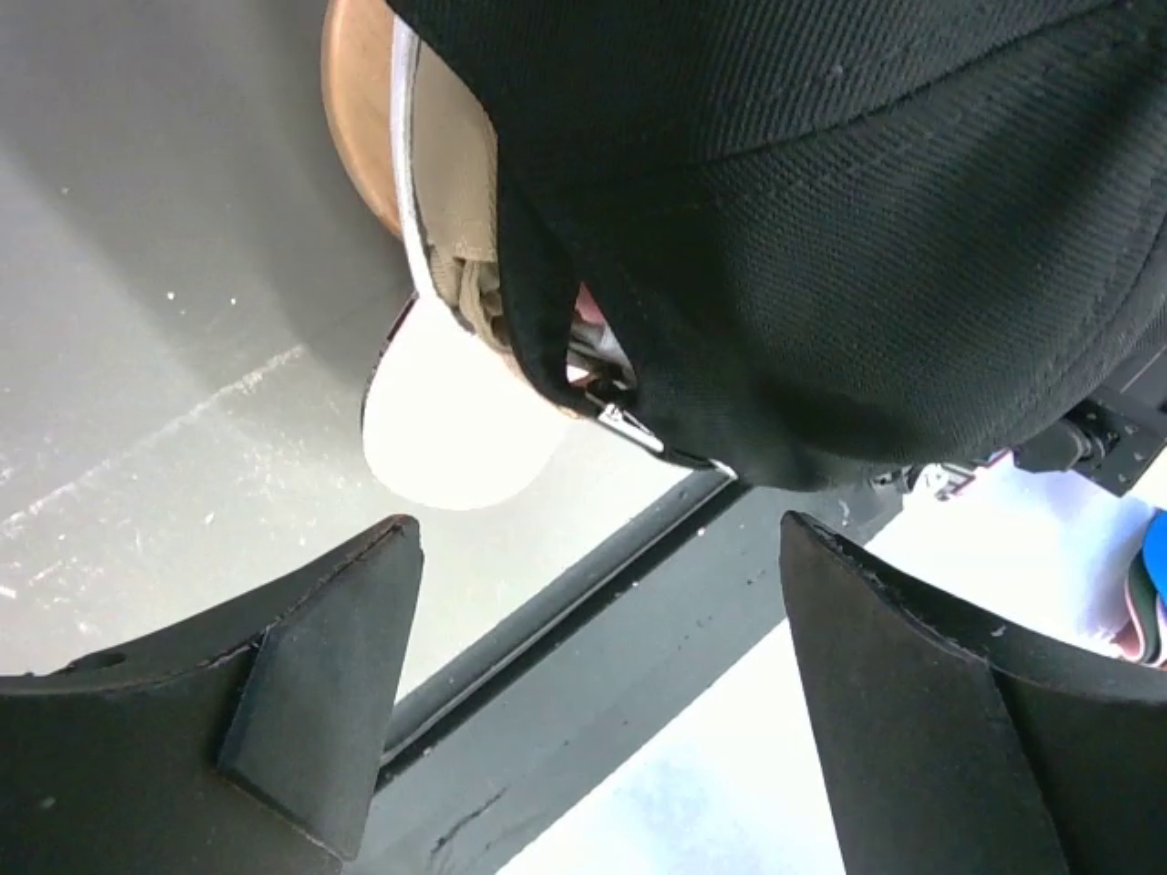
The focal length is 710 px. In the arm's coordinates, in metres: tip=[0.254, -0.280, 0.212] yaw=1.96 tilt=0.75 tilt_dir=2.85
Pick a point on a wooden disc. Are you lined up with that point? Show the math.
Wooden disc: pixel (358, 26)
Going straight down, the gripper lands at: (458, 425)
Offset right in the image ~ 0.002 m
Offset up in the image ~ 0.129 m
Image right, in the arm's axes = (cos(yaw), sin(yaw)) = (cos(1.96), sin(1.96)) = (-0.379, 0.925)
Image up, in the arm's axes = (-sin(yaw), cos(yaw)) = (-0.925, -0.379)
Move = offset right * image right + offset up * image up = 0.002 * (-0.379, 0.925) + 0.129 * (-0.925, -0.379) = (-0.120, -0.047) m
New position = tip + move = (0.254, -0.280) + (-0.120, -0.047) = (0.134, -0.327) m
Distance to move = sqrt((-0.120)**2 + (-0.047)**2) = 0.129 m
Lined up (within 0.02 m)? 0.129 >= 0.02, so no
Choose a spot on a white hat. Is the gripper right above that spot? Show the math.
White hat: pixel (460, 436)
Going straight down, the gripper lands at: (458, 425)
Offset right in the image ~ 0.002 m
Offset up in the image ~ -0.005 m
Image right, in the arm's axes = (cos(yaw), sin(yaw)) = (cos(1.96), sin(1.96)) = (-0.379, 0.925)
Image up, in the arm's axes = (-sin(yaw), cos(yaw)) = (-0.925, -0.379)
Move = offset right * image right + offset up * image up = 0.002 * (-0.379, 0.925) + (-0.005) * (-0.925, -0.379) = (0.004, 0.004) m
New position = tip + move = (0.254, -0.280) + (0.004, 0.004) = (0.258, -0.276) m
Distance to move = sqrt(0.004**2 + 0.004**2) = 0.006 m
Lined up (within 0.02 m)? 0.006 < 0.02, so yes
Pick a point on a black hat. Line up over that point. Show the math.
Black hat: pixel (861, 226)
Going straight down, the gripper lands at: (458, 425)
Offset right in the image ~ 0.012 m
Offset up in the image ~ 0.061 m
Image right, in the arm's axes = (cos(yaw), sin(yaw)) = (cos(1.96), sin(1.96)) = (-0.379, 0.925)
Image up, in the arm's axes = (-sin(yaw), cos(yaw)) = (-0.925, -0.379)
Move = offset right * image right + offset up * image up = 0.012 * (-0.379, 0.925) + 0.061 * (-0.925, -0.379) = (-0.061, -0.012) m
New position = tip + move = (0.254, -0.280) + (-0.061, -0.012) = (0.193, -0.292) m
Distance to move = sqrt((-0.061)**2 + (-0.012)**2) = 0.062 m
Lined up to begin with (within 0.02 m)? 0.062 >= 0.02, so no
